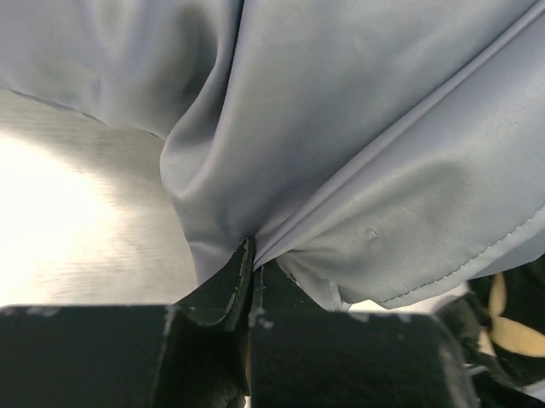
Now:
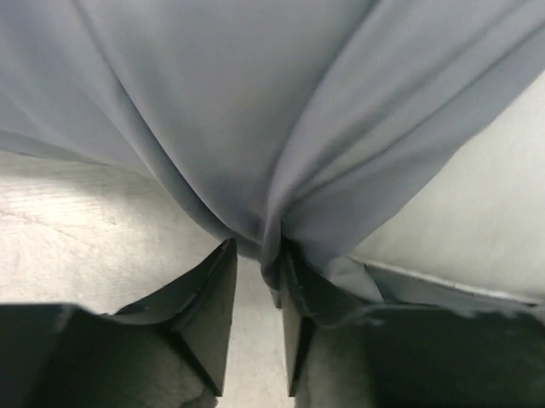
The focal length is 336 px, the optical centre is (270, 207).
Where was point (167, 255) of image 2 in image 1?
[138, 212]
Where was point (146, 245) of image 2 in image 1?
[116, 199]
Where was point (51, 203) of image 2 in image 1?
[12, 140]
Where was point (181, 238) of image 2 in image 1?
[155, 196]
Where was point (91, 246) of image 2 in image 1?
[54, 193]
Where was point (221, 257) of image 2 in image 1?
on the gripper
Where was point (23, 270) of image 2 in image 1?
out of view
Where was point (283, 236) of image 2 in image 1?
moved
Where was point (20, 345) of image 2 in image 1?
on the gripper
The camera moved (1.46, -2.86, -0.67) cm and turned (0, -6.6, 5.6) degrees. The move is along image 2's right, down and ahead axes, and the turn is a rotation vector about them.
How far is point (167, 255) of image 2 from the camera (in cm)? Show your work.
In image 1: (138, 212)
Lens distortion: small
With the camera's turn undone = (138, 212) rotated by (0, 6.6, -5.6) degrees = (182, 222)
Parallax in y = 222 − 255 = -33 px
Pixels from centre = 222 − 207 = 15 px
Depth = (focal length × move down − pixels from centre × move ahead) ÷ parallax = (336 × (-2.86) − 15 × (-0.67)) ÷ (-33) = (-960.96 − (-10.05)) ÷ (-33) = -950.91 ÷ (-33) = 28.8 cm
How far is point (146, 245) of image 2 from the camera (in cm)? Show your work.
In image 1: (116, 199)
Lens distortion: small
With the camera's turn undone = (116, 199) rotated by (0, 6.6, -5.6) degrees = (161, 212)
Parallax in y = 212 − 245 = -33 px
Pixels from centre = 212 − 207 = 5 px
Depth = (focal length × move down − pixels from centre × move ahead) ÷ parallax = (336 × (-2.86) − 5 × (-0.67)) ÷ (-33) = (-960.96 − (-3.35)) ÷ (-33) = -957.61 ÷ (-33) = 29.0 cm
